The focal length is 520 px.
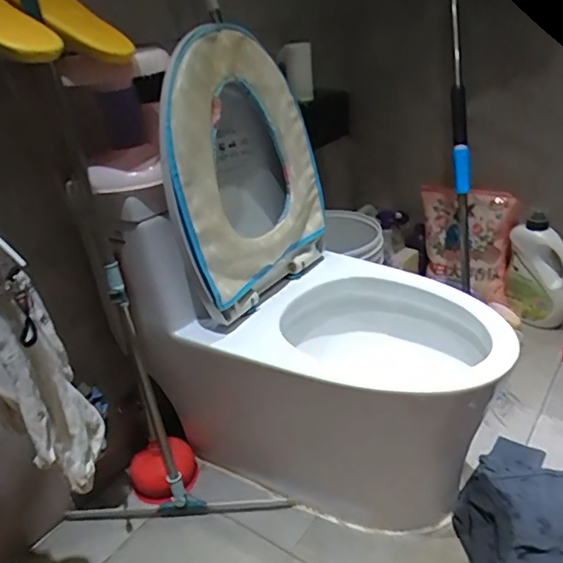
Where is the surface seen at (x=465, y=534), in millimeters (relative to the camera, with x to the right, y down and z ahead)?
(337, 464, 946)

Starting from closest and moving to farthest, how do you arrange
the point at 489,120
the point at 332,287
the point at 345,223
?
the point at 332,287 → the point at 345,223 → the point at 489,120

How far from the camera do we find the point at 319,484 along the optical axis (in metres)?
1.005

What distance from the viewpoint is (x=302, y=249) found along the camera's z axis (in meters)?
1.092

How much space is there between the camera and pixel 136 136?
103.5 cm

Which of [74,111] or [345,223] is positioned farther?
[345,223]

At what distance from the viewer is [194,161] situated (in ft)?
2.705

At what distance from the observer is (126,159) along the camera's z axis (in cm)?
86.4

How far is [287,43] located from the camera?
131.4 cm

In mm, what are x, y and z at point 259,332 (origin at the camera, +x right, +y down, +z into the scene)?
(-40, 94, 956)

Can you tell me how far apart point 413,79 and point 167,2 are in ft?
2.886

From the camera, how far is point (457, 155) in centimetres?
128.4

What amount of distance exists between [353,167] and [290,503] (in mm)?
1003

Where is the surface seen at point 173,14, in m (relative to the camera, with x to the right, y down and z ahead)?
(-0.227, -0.560, 1.109)

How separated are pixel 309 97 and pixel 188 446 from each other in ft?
2.960

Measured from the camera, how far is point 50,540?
1.041 meters

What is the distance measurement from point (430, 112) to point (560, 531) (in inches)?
48.80

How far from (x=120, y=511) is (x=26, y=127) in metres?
0.765

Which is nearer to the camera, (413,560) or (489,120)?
(413,560)

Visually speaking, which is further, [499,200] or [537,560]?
[499,200]

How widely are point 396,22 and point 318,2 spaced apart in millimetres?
354

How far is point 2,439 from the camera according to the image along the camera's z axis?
93.8 cm

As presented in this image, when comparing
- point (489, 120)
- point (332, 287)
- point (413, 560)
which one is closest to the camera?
point (413, 560)
